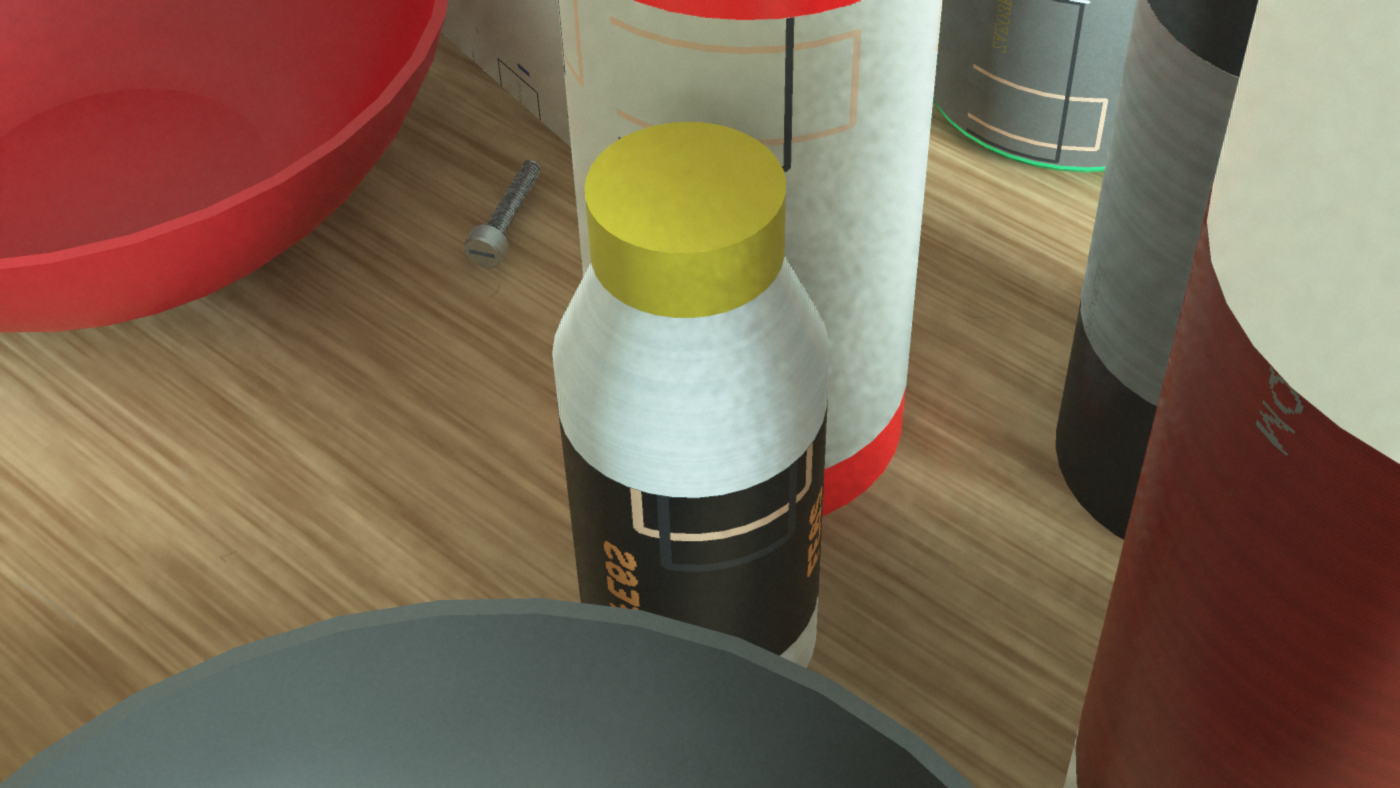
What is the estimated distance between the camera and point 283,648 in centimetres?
27.5

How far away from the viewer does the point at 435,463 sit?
14.85 inches

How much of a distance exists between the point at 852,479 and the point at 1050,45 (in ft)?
0.387

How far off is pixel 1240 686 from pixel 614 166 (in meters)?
0.117

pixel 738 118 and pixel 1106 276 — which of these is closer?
pixel 738 118

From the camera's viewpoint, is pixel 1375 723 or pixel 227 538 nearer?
pixel 1375 723

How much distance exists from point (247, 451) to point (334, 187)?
0.195 ft

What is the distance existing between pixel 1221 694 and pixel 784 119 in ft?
0.385

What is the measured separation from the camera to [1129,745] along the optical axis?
0.247 metres

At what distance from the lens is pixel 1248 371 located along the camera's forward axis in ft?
0.621

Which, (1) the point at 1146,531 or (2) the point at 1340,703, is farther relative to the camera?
(1) the point at 1146,531

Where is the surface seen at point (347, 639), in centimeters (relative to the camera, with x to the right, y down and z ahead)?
(-5.5, 3.8, 27.8)

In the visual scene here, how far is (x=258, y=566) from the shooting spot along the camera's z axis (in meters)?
0.359

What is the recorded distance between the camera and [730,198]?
0.861ft

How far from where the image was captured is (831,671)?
339mm

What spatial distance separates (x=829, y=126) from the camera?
11.42 inches

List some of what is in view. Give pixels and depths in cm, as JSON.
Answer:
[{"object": "bottle", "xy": [695, 392], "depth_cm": 27.1}]

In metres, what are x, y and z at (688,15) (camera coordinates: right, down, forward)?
(-0.002, -0.058, 0.273)
